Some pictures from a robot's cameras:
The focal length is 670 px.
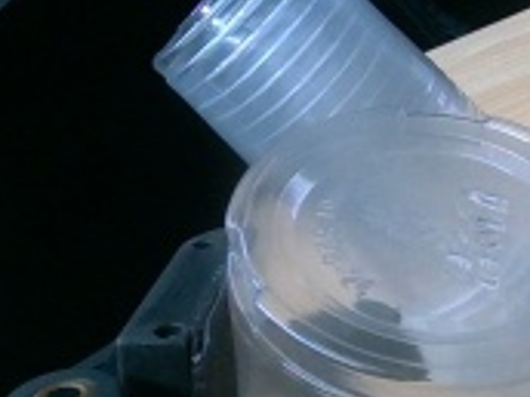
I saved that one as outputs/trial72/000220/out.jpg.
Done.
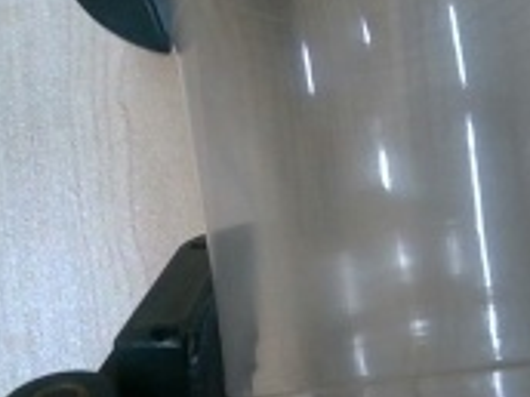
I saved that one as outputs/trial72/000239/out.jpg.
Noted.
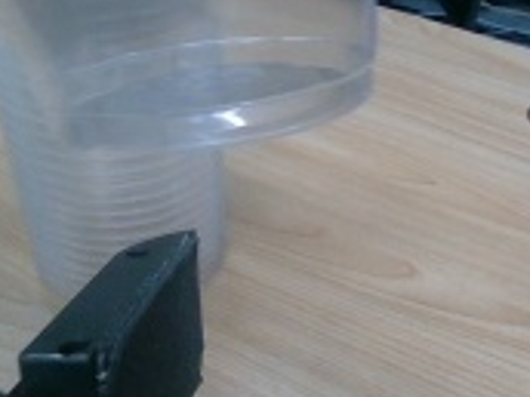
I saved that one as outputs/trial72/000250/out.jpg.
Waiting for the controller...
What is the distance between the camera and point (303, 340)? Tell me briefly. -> It's about 23.1 centimeters away.
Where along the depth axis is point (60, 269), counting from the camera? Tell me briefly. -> 23.7 centimeters from the camera.
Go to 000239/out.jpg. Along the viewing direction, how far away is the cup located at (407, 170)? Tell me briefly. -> It's about 7.6 centimeters away.
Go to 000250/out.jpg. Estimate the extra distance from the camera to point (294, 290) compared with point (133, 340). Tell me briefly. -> 17.6 centimeters more distance.
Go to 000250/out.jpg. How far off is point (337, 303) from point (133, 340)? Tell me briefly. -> approx 17.7 centimeters
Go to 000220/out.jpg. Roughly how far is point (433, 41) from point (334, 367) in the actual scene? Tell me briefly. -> I'd say 156.5 centimeters.
